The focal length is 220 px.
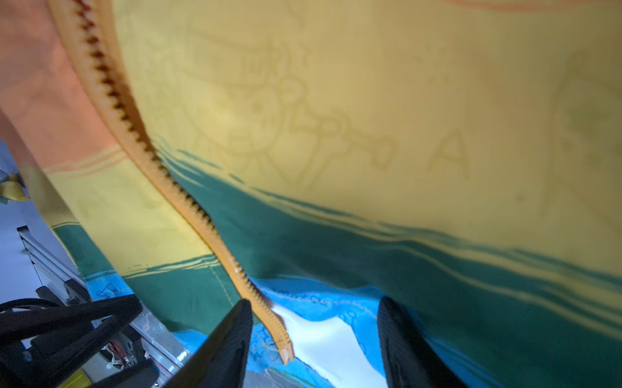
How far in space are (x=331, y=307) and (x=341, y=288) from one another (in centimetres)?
2.0

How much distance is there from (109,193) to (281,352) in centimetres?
12.6

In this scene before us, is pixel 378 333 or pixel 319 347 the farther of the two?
pixel 319 347

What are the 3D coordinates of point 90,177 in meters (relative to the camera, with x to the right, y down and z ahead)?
(-0.090, -0.004, 0.088)

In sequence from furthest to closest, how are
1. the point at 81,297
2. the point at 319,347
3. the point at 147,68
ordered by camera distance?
the point at 81,297 > the point at 319,347 > the point at 147,68

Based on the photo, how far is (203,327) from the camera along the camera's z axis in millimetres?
143

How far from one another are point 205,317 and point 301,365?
6.8 centimetres

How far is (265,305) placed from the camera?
122mm

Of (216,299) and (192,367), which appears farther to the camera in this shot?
(216,299)

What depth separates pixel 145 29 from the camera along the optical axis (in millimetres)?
56

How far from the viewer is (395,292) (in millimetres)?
80

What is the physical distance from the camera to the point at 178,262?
0.388 ft

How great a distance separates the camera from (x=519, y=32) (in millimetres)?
46

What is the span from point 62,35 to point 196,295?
122 mm

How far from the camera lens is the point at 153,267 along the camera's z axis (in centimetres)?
12.6

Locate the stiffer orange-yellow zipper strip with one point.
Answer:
(202,218)

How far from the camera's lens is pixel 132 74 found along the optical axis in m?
0.064

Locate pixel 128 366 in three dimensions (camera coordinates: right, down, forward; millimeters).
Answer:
(-272, 245, 319)
